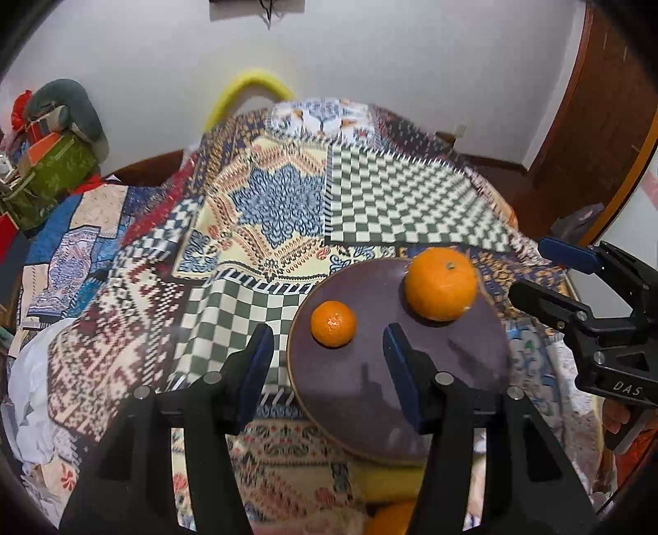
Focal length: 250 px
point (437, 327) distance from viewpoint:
0.213 m
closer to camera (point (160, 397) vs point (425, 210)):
point (160, 397)
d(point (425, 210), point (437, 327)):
0.166 m
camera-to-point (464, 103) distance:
1.149 m
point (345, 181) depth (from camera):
0.337 m
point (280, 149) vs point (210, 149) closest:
point (280, 149)
